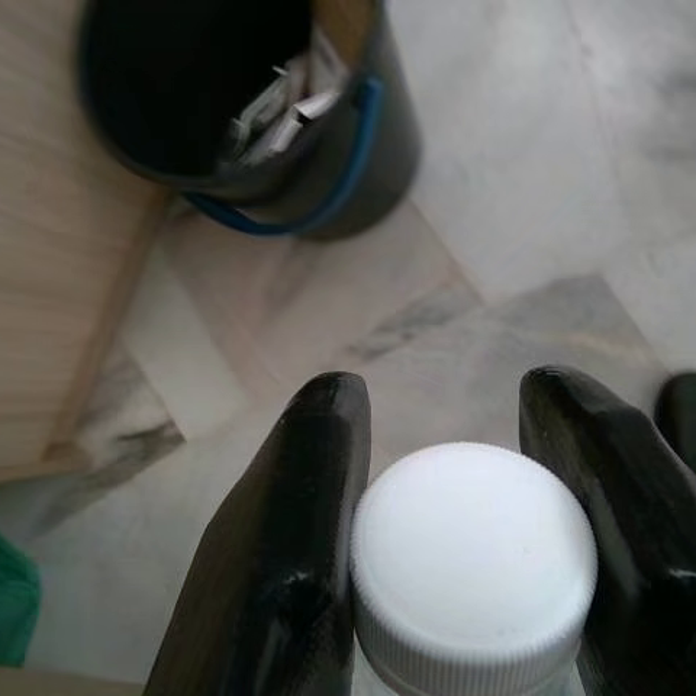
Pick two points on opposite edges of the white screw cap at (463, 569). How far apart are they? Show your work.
True size ≈ 2.6 cm
Endpoints: (353, 569), (596, 569)
Apparent size = 596 − 353 = 243 px
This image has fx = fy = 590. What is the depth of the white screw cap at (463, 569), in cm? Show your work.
Distance from the camera = focal length × true size / apparent size = 590 × 2.6 / 243 = 6.3 cm
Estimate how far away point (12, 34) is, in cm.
51.0
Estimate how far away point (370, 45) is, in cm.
44.7
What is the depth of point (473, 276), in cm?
68.2
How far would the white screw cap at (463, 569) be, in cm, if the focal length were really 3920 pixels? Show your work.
Distance from the camera = focal length × true size / apparent size = 3920 × 2.6 / 243 = 41.9 cm
